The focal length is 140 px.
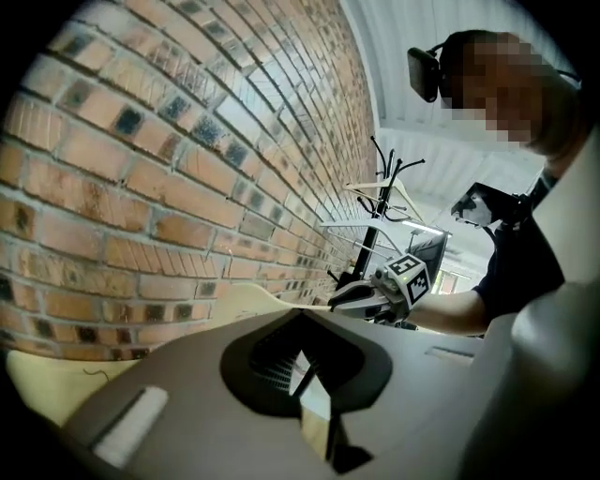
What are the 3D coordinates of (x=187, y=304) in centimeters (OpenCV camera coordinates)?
(-24.7, 14.4, 25.0)

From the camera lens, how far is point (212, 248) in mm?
278

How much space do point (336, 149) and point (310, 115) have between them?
24.6cm

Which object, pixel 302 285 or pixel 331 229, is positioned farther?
pixel 331 229

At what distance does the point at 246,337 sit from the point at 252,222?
0.31 m

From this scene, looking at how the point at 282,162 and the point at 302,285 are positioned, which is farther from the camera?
the point at 302,285

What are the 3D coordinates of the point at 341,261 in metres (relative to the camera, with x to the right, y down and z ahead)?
(0.415, 0.210, 1.318)

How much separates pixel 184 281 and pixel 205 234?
10.9 centimetres

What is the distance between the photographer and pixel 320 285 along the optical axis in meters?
0.98

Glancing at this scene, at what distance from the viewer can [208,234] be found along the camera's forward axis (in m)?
0.26

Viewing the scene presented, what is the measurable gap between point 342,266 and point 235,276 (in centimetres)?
125.1

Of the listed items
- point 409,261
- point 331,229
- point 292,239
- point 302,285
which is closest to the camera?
point 409,261

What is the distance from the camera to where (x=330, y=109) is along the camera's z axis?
45.4 centimetres

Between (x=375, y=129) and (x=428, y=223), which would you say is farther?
(x=428, y=223)

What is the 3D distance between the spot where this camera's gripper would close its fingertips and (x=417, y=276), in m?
0.21

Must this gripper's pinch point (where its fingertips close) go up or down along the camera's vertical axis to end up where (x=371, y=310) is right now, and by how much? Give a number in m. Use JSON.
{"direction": "down", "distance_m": 0.072}

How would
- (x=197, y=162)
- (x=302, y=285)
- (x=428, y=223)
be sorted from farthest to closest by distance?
(x=428, y=223) → (x=302, y=285) → (x=197, y=162)

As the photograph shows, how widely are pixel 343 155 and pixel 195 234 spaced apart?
0.76 meters

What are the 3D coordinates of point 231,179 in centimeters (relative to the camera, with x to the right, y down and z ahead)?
(-14.0, -12.5, 26.6)

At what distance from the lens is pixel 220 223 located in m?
0.28

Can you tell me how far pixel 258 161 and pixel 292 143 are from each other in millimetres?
142

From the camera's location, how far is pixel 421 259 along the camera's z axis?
1.17 metres

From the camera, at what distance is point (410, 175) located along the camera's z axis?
76.89 inches

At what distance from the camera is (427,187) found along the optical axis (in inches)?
78.05

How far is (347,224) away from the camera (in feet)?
1.69

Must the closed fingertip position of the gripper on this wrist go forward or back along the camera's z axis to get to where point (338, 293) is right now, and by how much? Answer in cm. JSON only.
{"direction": "forward", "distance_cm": 15.9}

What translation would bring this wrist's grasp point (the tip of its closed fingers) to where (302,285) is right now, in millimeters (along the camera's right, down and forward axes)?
(12, 189, 611)
